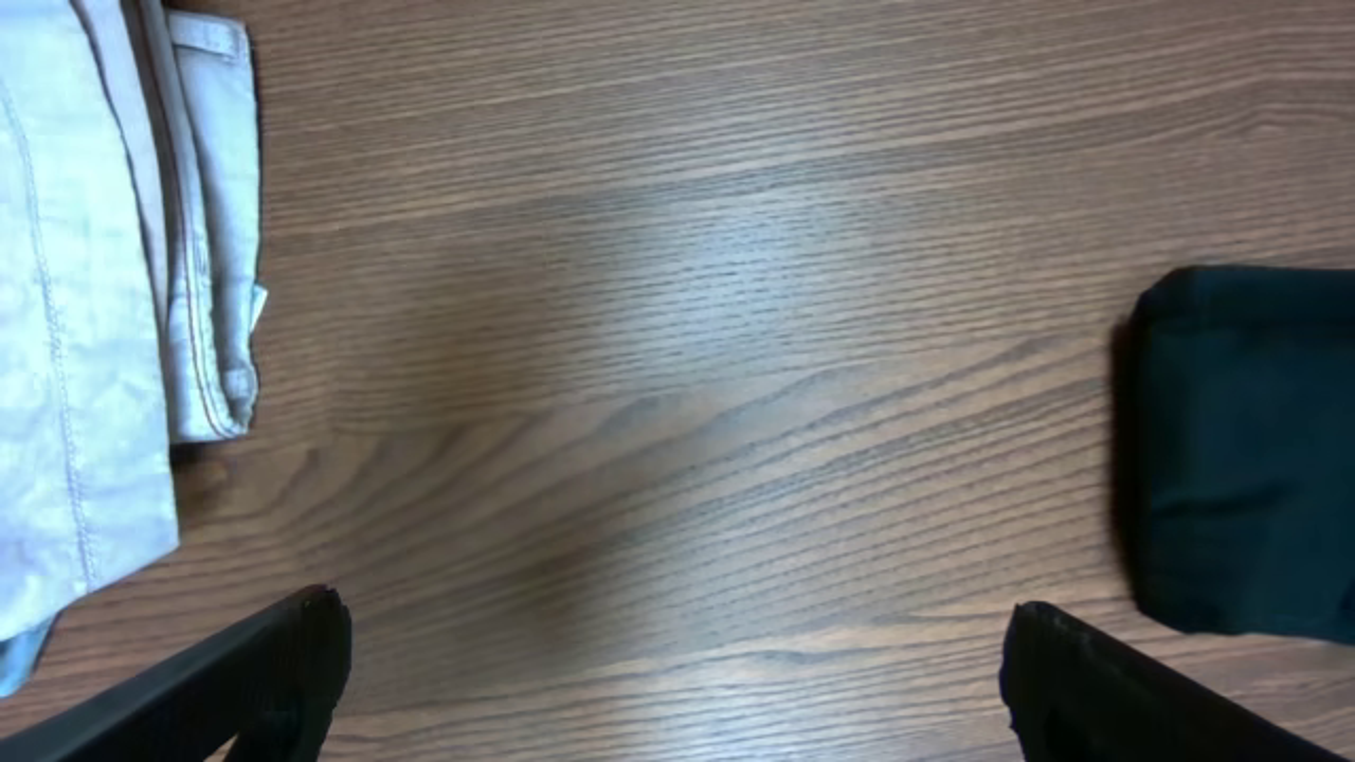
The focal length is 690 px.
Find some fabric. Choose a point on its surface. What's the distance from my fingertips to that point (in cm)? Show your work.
Where the fingertips would meet: pixel (672, 626), depth ≈ 9.5 cm
Fabric: pixel (1239, 411), depth ≈ 30.5 cm
Ahead = object depth - fingertip depth = 30.5 - 9.5 = 21.0 cm
Right of the fingertips ≈ 25.2 cm
Down from the fingertips ≈ -2.1 cm
Distance = √(ahead² + right² + down²) = √(21.0² + 25.2² + (-2.1)²) = 32.9 cm
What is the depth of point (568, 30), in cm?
29.0
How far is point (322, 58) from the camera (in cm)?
28.3
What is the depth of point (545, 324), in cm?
29.9
